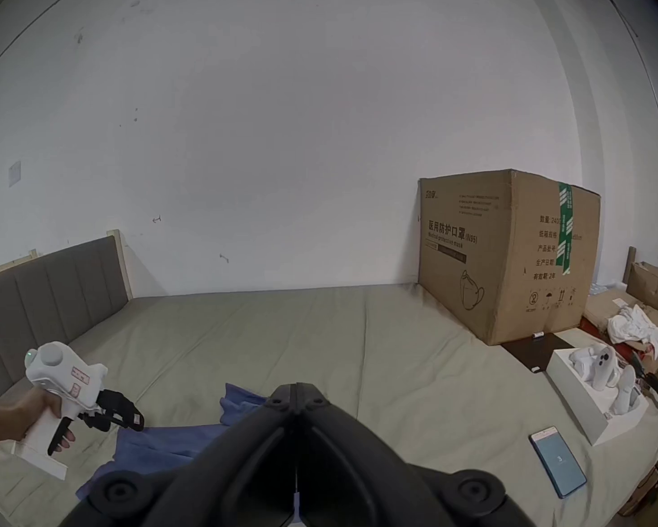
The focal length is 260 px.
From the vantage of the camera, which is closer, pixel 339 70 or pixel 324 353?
pixel 324 353

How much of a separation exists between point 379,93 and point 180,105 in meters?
0.917

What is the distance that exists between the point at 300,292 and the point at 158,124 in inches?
42.13

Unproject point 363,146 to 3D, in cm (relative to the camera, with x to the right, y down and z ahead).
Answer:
(16.1, -51.1, 105.2)

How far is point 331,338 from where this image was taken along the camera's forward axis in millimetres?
722

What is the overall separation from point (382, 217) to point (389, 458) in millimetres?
1134

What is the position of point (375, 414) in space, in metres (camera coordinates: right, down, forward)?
(0.099, 0.290, 0.437)

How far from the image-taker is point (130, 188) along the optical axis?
3.208 ft

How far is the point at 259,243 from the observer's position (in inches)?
43.88

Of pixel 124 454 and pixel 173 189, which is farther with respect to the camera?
pixel 173 189

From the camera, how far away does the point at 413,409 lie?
0.445m

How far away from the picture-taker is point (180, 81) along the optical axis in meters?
0.883

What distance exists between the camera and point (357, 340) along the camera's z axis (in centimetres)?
71.2

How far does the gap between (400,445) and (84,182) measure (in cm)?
175.0

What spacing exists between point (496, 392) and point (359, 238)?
0.836 metres

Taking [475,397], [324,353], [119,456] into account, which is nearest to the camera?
[119,456]

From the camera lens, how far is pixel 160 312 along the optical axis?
0.898 meters

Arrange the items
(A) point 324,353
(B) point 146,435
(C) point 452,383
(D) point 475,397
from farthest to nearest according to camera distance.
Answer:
(A) point 324,353 > (C) point 452,383 > (D) point 475,397 > (B) point 146,435

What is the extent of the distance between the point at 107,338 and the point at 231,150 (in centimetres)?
92.4

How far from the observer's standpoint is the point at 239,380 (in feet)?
1.743

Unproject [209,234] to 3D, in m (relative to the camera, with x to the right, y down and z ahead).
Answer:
(-0.546, -0.140, 1.081)

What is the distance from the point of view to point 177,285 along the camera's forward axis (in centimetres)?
111.7

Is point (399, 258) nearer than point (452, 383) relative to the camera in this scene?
No
